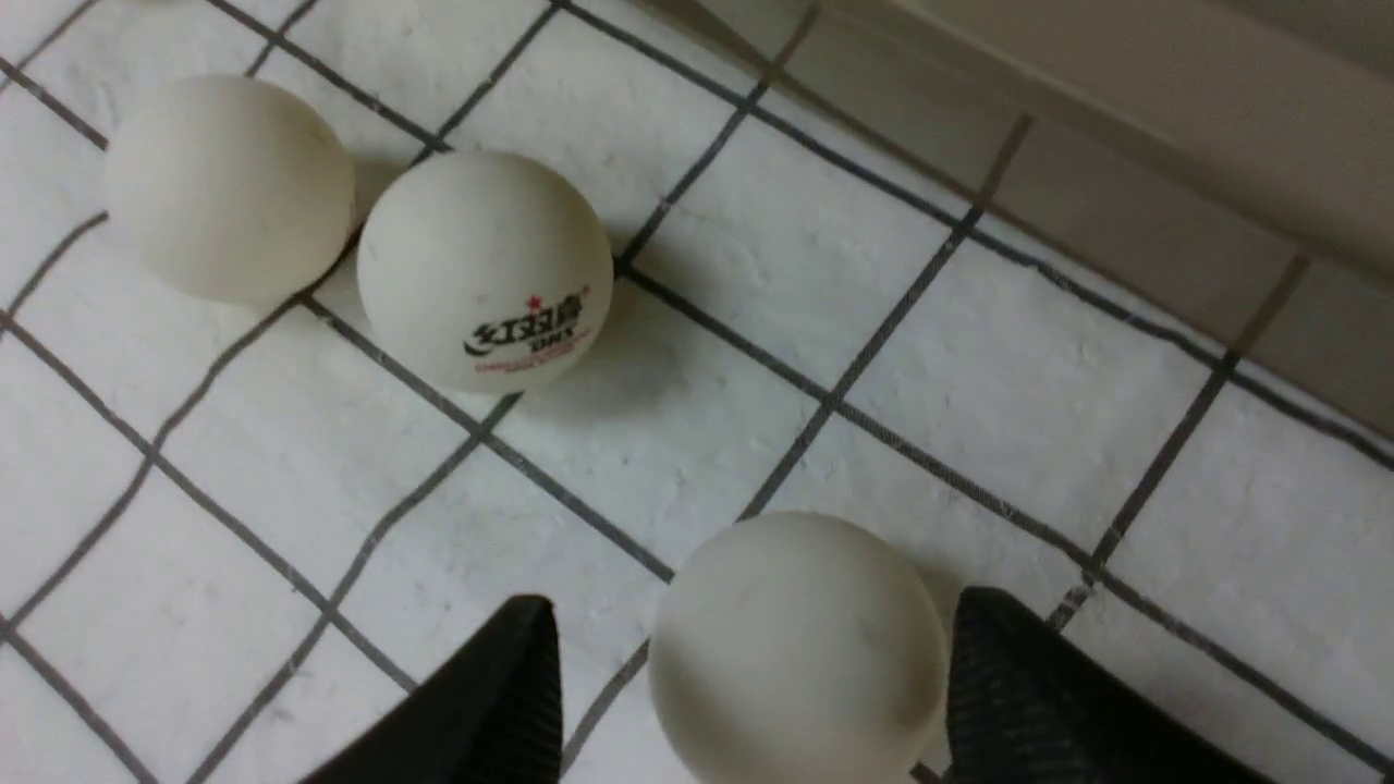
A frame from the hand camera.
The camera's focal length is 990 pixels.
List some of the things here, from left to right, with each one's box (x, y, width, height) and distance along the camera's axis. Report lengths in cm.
1. white ping pong ball: [106, 75, 249, 230]; 16.3 cm
2. white ping pong ball: [358, 152, 255, 242]; 14.6 cm
3. white ping pong ball: [648, 513, 301, 271]; 12.1 cm

